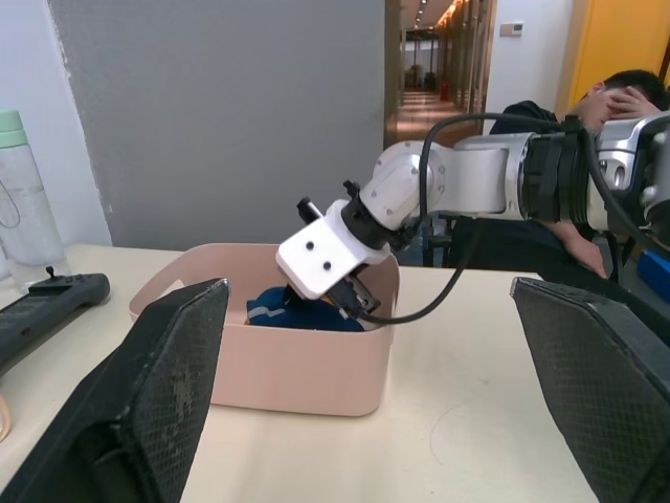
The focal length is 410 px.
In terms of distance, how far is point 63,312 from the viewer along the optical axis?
0.50 m

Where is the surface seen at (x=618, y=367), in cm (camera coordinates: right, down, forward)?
(4.6, 1.9, 6.5)

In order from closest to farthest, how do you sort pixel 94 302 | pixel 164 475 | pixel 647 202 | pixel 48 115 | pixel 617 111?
pixel 164 475, pixel 647 202, pixel 94 302, pixel 48 115, pixel 617 111

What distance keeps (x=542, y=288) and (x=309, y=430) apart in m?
0.30

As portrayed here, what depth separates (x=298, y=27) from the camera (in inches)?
25.29

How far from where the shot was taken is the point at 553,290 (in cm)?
8.1

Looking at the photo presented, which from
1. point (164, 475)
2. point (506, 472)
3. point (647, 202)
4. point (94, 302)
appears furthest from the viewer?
point (94, 302)

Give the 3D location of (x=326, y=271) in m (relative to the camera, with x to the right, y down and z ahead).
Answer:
(-0.004, 0.015, 0.289)

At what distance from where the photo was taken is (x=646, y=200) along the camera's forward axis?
0.24m

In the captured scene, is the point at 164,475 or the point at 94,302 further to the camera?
the point at 94,302

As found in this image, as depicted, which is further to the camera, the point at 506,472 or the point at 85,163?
the point at 85,163

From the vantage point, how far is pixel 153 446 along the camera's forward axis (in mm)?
60

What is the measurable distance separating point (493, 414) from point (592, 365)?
0.32 meters

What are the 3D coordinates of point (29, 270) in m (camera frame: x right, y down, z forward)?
(-0.436, 0.029, 0.591)

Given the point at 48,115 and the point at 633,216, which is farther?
the point at 48,115

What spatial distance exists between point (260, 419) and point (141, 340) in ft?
1.03

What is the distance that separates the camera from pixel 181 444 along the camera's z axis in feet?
0.23

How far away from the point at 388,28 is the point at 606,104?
697 millimetres

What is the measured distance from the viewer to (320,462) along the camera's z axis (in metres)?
0.32

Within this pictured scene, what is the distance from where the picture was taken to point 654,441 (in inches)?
2.29

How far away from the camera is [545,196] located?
269 mm

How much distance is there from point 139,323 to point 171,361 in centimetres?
1.1

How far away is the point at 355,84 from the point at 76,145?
525 millimetres
